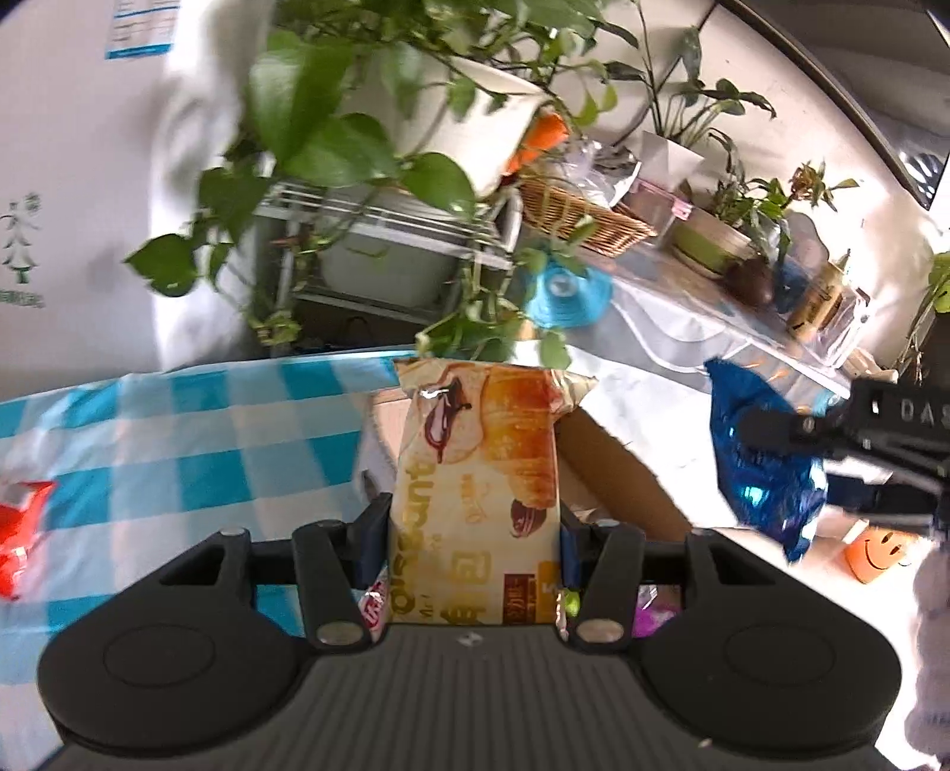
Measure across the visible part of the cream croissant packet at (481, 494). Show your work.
True size ≈ 4.8 cm
Edge pixels: (394, 490), (559, 498)
Apparent size = √((559 - 394)² + (498 - 490)²) = 165 px
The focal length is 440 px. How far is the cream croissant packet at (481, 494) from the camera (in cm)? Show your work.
Distance from the camera = focal length · true size / apparent size = 440 · 4.8 / 165 = 12.8 cm
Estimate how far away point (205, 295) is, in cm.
40.5
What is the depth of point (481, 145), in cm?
33.3
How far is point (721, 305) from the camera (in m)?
0.587
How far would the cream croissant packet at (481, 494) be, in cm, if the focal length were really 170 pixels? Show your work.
Distance from the camera = focal length · true size / apparent size = 170 · 4.8 / 165 = 4.9 cm
